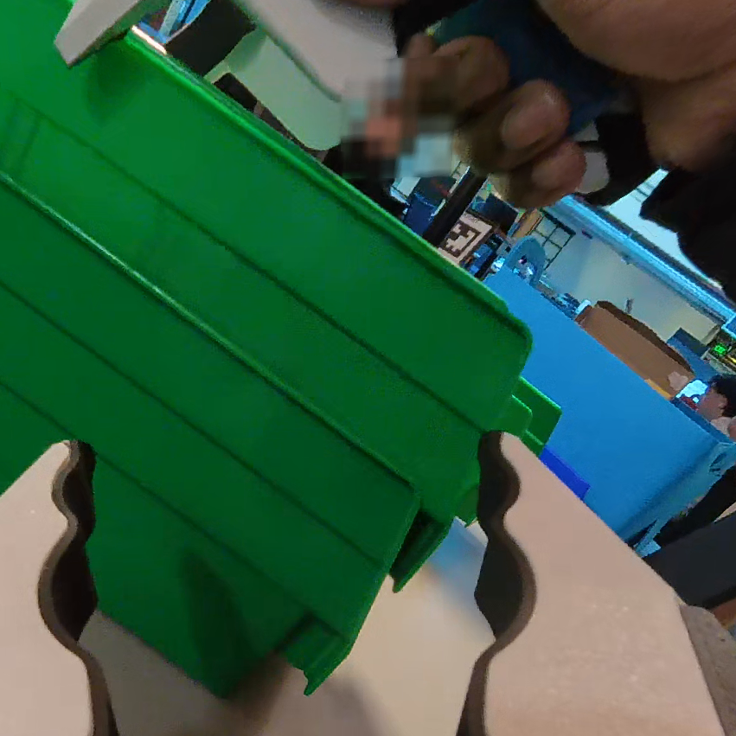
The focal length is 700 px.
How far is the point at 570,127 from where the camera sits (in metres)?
0.226

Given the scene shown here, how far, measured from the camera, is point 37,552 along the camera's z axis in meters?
0.090

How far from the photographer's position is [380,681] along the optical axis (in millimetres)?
272

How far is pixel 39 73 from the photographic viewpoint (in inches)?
6.97

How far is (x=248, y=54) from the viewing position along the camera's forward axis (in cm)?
26.0
